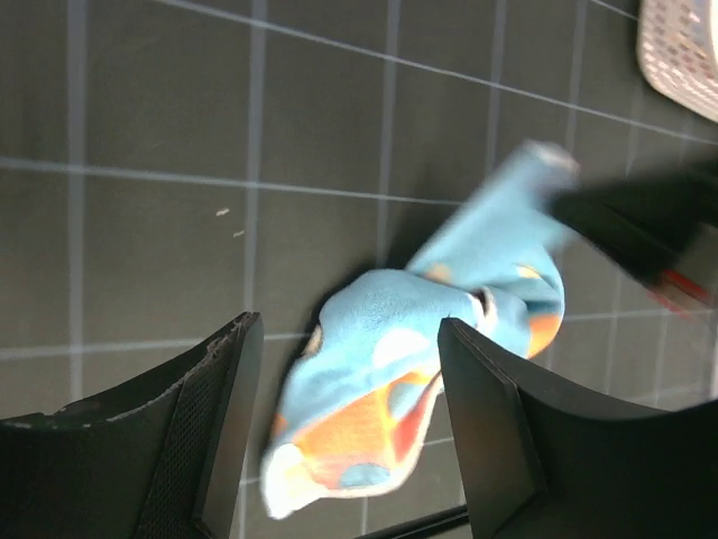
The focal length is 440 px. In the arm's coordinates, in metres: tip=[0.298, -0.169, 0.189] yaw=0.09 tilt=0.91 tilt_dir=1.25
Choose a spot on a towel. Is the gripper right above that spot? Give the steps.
Towel: pixel (362, 386)
Going straight down, the gripper lands at: (237, 283)
Offset right in the image ≈ 0.078 m
Offset up in the image ≈ -0.074 m
Image right, in the arm's axes = (cos(yaw), sin(yaw)) = (cos(0.09), sin(0.09)) = (0.996, 0.090)
Image up, in the arm's axes = (-sin(yaw), cos(yaw)) = (-0.090, 0.996)
Move = offset right × image right + offset up × image up = 0.078 × (0.996, 0.090) + (-0.074) × (-0.090, 0.996) = (0.084, -0.067) m
Goal = tip + move = (0.298, -0.169) + (0.084, -0.067) = (0.382, -0.236) m
Length of the move = √(0.084² + (-0.067)²) = 0.107 m
Lined up (within 0.02 m)? 0.107 ≥ 0.02, so no
